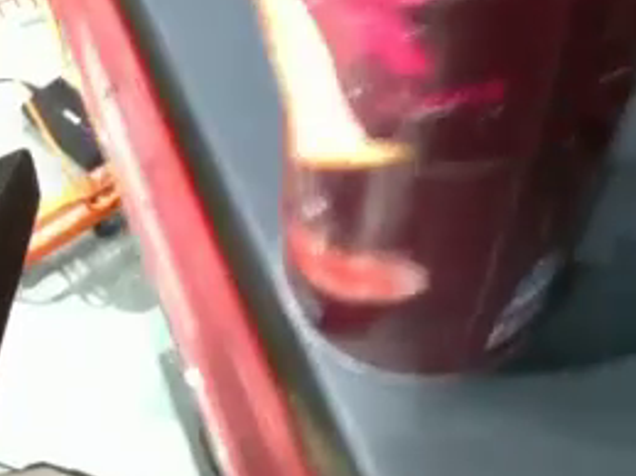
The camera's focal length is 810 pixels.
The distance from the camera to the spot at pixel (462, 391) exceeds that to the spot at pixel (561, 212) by 62mm.
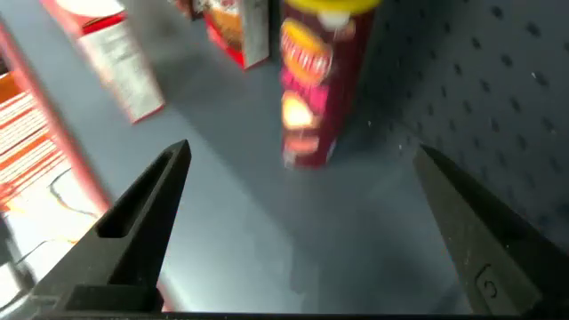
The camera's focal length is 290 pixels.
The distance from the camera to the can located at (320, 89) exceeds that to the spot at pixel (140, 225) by 161mm.
